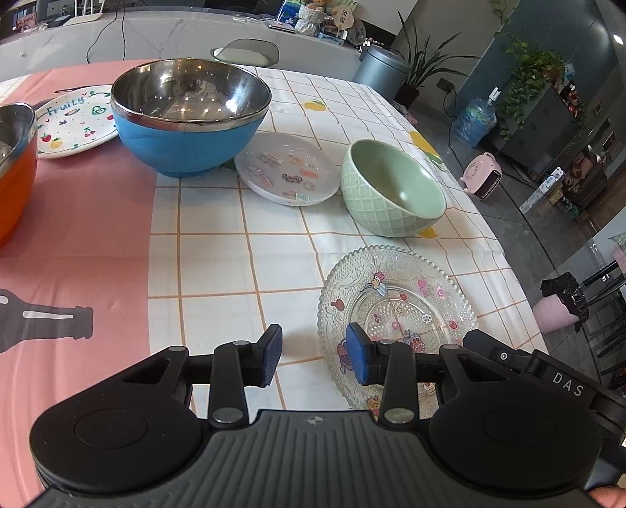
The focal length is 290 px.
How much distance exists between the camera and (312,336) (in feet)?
0.573

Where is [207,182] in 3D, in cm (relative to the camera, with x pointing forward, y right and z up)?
(21.4, -8.4, 6.3)

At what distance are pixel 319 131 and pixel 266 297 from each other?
23.5 cm

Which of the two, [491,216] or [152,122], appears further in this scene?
[491,216]

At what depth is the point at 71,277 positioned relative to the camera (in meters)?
0.131

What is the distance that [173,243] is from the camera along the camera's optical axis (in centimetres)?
17.4

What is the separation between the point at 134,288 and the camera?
14.7cm

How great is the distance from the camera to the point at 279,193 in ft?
0.760

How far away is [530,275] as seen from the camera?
118.7cm

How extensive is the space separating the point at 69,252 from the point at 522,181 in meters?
3.102

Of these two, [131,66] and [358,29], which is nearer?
[131,66]

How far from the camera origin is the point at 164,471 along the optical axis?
38mm

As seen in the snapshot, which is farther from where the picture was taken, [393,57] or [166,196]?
[393,57]

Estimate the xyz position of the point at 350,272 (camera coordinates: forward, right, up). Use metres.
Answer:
(0.212, 0.027, -0.008)

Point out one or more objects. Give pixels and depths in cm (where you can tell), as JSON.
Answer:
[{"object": "white plate", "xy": [72, 123]}, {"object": "glass plate", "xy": [395, 313]}, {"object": "orange bowl", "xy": [14, 172]}, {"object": "small white saucer", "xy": [288, 168], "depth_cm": 25.5}, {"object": "big blue bowl", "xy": [190, 117]}, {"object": "green bowl", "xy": [393, 190], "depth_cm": 27.2}]

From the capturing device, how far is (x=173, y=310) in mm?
151

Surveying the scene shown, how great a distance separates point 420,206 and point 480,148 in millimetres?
2428

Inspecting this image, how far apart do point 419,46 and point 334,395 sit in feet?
6.549
